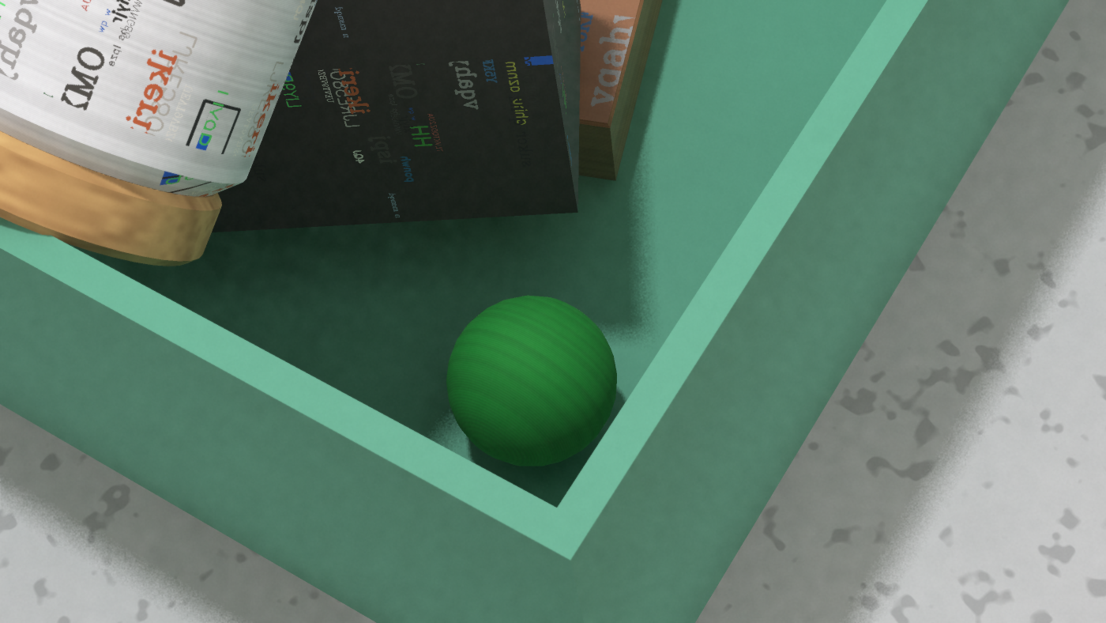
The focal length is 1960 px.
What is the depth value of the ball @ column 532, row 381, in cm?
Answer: 43.8
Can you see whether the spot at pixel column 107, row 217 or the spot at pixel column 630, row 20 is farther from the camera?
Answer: spot at pixel column 630, row 20
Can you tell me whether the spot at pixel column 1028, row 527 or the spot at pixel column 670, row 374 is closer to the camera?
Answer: spot at pixel column 670, row 374
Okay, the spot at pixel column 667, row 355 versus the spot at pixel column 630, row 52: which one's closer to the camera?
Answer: spot at pixel column 667, row 355
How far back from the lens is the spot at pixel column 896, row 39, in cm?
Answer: 37.7
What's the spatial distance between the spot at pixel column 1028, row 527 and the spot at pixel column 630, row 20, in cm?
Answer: 16.0
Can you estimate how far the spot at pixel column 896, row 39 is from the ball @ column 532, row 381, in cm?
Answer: 11.5
